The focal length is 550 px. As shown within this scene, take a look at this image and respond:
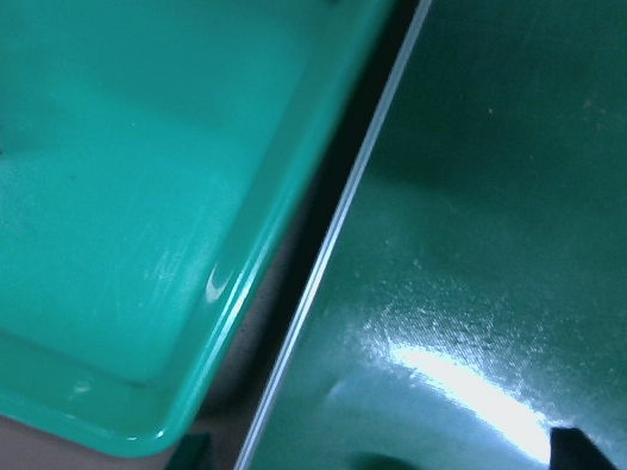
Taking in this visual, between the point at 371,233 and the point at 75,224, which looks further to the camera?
the point at 75,224

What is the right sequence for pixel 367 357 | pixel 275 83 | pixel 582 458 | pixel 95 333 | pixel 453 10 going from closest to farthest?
1. pixel 582 458
2. pixel 453 10
3. pixel 367 357
4. pixel 275 83
5. pixel 95 333

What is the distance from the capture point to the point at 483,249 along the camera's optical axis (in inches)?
7.18

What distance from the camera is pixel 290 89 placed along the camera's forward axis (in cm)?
23.2

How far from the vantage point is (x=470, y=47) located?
166mm

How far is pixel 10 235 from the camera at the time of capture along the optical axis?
0.809 feet

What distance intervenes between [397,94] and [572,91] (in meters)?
0.055

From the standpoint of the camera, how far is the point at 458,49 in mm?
166

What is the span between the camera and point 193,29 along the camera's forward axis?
8.89 inches

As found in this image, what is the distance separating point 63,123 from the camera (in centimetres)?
23.5

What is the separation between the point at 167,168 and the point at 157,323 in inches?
2.85

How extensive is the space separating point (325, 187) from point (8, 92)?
0.444ft

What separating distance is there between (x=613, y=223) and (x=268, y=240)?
126mm

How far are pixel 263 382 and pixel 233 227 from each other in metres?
0.080

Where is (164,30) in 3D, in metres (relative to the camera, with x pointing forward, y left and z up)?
(0.226, 0.059, 0.082)

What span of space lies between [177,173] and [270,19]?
0.074 meters

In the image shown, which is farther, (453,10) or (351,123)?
(351,123)

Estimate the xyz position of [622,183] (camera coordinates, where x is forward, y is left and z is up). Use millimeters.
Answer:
(176, -101, 17)

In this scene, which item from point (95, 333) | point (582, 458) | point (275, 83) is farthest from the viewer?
point (95, 333)

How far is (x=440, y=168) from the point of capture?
175 mm

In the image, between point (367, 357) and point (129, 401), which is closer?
point (367, 357)

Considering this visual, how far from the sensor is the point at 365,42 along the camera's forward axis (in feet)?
0.674

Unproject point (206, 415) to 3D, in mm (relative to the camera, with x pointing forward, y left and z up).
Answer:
(274, 53, -89)
